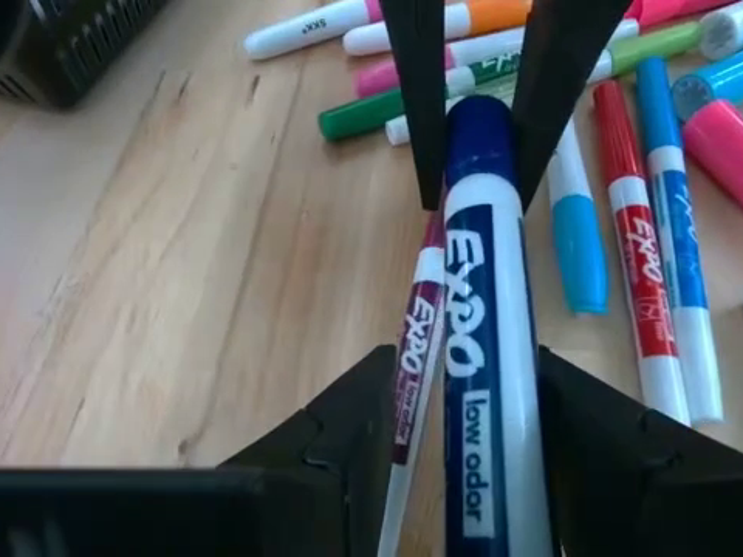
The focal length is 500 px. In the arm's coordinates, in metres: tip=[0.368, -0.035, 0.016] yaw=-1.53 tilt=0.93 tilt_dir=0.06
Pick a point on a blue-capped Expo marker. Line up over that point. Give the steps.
Blue-capped Expo marker: at (479, 327)
Where the gripper would land: (462, 370)
Gap right in the image ≈ 0.002 m
Gap up in the image ≈ -0.003 m
Image right, in the arm's axes = (cos(yaw), sin(yaw)) = (cos(-1.53), sin(-1.53)) = (0.041, -0.999)
Image up, in the arm's axes = (-sin(yaw), cos(yaw)) = (0.999, 0.041)
Move = gap right · image right + gap up · image up = 0.002 · (0.041, -0.999) + (-0.003) · (0.999, 0.041) = (-0.003, -0.002) m
Goal = tip + move = (0.368, -0.035) + (-0.003, -0.002) = (0.365, -0.037) m
Length of the move = √((-0.003)² + (-0.002)²) = 0.004 m
Lined up already (within 0.02 m)? 0.004 < 0.02, so yes
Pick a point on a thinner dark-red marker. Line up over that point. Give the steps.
Thinner dark-red marker: at (417, 331)
Where the gripper would land: (462, 370)
Gap right in the image ≈ -0.010 m
Gap up in the image ≈ 0.016 m
Image right, in the arm's axes = (cos(yaw), sin(yaw)) = (cos(-1.53), sin(-1.53)) = (0.041, -0.999)
Image up, in the arm's axes = (-sin(yaw), cos(yaw)) = (0.999, 0.041)
Move = gap right · image right + gap up · image up = -0.010 · (0.041, -0.999) + 0.016 · (0.999, 0.041) = (0.016, 0.011) m
Goal = tip + move = (0.368, -0.035) + (0.016, 0.011) = (0.384, -0.024) m
Length of the move = √(0.016² + 0.011²) = 0.019 m
Lined up already (within 0.02 m)? 0.019 < 0.02, so yes
